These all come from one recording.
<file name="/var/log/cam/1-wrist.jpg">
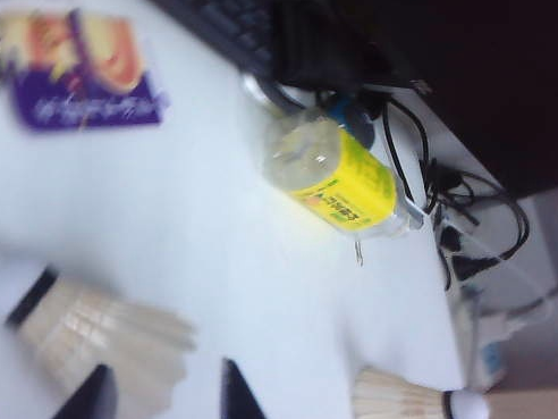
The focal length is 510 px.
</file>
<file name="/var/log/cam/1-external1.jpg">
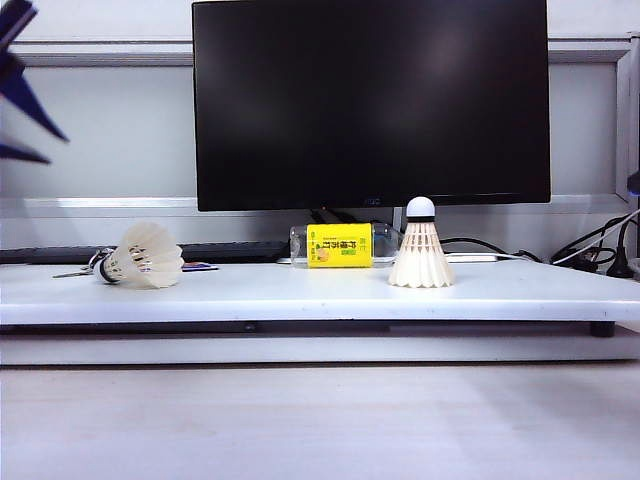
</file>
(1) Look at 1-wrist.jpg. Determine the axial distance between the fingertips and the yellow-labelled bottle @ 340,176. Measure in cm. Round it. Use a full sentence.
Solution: Counting only the direction the gripper points, the yellow-labelled bottle @ 340,176 is ahead of the jaw tips by 26 cm.
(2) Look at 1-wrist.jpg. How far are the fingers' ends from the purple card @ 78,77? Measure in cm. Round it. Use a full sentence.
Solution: The purple card @ 78,77 sits 21 cm from the gripper's fingertips.
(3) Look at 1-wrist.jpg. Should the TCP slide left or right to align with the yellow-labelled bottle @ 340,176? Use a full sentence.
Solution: Measured against the claw, the yellow-labelled bottle @ 340,176 lies right.
